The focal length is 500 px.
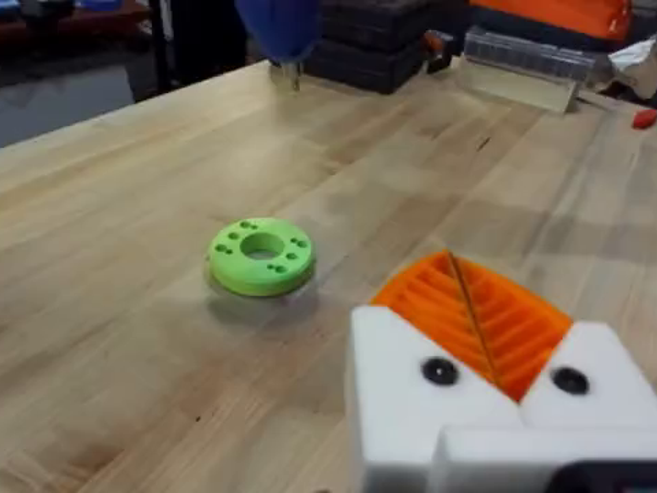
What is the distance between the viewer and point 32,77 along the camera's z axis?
140.1 cm

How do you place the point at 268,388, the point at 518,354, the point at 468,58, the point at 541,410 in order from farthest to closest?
the point at 468,58 > the point at 268,388 > the point at 518,354 > the point at 541,410

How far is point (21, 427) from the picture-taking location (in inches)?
11.89

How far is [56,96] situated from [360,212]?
4.233 ft

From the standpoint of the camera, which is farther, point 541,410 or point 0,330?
point 0,330

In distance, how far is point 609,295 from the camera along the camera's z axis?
44.6 centimetres

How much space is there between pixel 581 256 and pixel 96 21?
1.407m

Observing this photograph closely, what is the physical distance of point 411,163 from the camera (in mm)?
614

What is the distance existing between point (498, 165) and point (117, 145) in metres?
0.467

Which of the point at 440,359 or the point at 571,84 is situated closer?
the point at 440,359

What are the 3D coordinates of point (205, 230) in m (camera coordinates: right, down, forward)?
(-0.117, -0.015, 0.474)

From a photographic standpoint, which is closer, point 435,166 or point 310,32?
point 310,32

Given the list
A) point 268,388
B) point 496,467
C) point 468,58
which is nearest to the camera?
point 496,467

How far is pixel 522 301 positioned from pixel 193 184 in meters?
0.450

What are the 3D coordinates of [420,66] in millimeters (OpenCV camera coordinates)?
(164, -319, 888)

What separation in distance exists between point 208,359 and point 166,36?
8.302ft

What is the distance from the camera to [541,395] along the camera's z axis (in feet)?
0.356

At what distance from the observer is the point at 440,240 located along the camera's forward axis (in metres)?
0.492

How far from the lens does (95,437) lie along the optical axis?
30.1cm

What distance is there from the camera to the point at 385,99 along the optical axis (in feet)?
2.549

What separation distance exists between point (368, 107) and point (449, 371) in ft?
2.219

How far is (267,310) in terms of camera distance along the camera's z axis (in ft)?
1.300

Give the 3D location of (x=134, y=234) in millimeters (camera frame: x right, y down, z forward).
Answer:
(-179, -11, 461)
